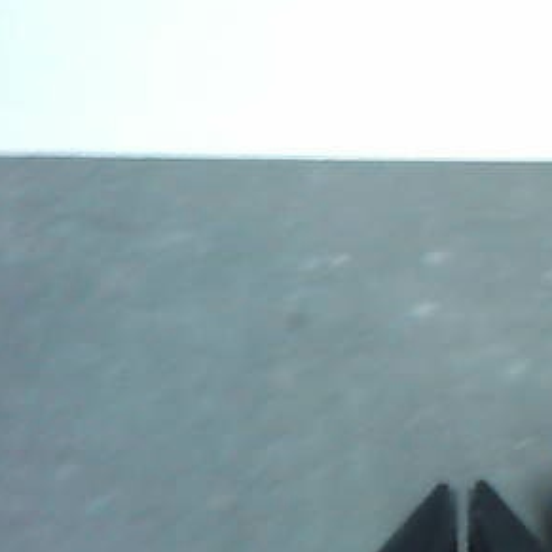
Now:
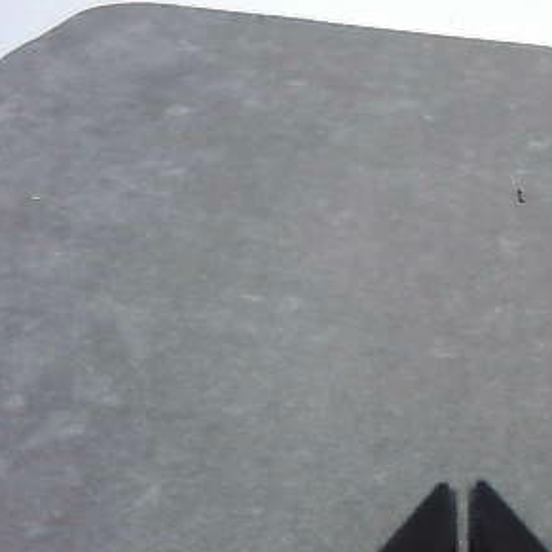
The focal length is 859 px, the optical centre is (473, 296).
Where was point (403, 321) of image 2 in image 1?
[180, 473]
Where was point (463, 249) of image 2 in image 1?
[240, 386]
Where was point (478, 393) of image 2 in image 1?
[257, 536]
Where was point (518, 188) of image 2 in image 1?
[292, 313]
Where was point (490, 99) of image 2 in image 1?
[264, 222]
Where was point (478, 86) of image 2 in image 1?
[252, 208]
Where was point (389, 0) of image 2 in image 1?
[156, 130]
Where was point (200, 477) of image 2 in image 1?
out of view
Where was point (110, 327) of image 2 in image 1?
out of view
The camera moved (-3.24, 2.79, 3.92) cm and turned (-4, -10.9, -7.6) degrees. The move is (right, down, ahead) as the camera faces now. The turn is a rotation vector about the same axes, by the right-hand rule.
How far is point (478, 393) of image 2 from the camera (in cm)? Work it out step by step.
In image 1: (257, 536)
Lens distortion: small
With the camera's turn undone = (257, 536) rotated by (4, 10.9, 7.6) degrees = (402, 448)
Parallax in x = 402 - 478 = -76 px
Pixels from centre = 402 - 473 = -71 px
Depth = (focal length · move right - pixels from centre · move ahead) / parallax = (859 · (-3.24) - (-71) · 3.92) / (-76) = (-2783.16 - (-278.32)) / (-76) = -2504.84 / (-76) = 33.0 cm
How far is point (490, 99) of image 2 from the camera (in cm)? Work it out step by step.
In image 1: (264, 222)
Lens distortion: small
With the camera's turn undone = (264, 222) rotated by (4, 10.9, 7.6) degrees = (445, 148)
Parallax in y = 148 - 99 = 49 px
Pixels from centre = 148 - 296 = -148 px
Depth = (focal length · move down - pixels from centre · move ahead) / parallax = (859 · 2.79 - (-148) · 3.92) / 49 = (2396.61 - (-580.16)) / 49 = 2976.77 / 49 = 60.8 cm
